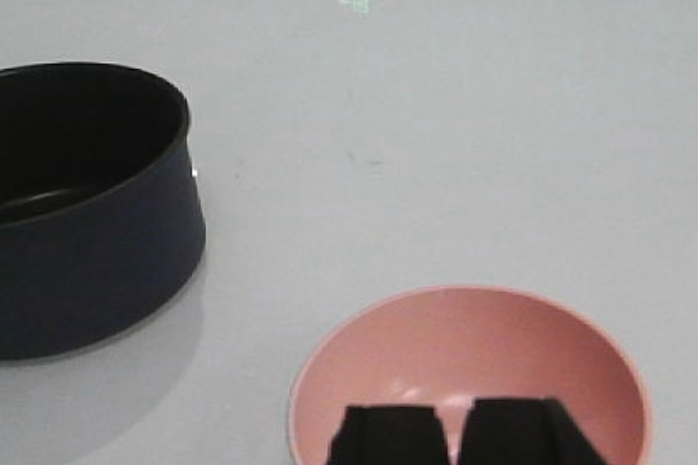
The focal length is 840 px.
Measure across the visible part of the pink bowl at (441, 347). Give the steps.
Actual span ≈ 13.3 cm
Edges: (293, 386), (641, 384)
Apparent span = √((641 - 293)² + (386 - 384)²) = 348 px
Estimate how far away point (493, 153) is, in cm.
56.8
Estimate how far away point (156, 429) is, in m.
0.379
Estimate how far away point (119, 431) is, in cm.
37.8
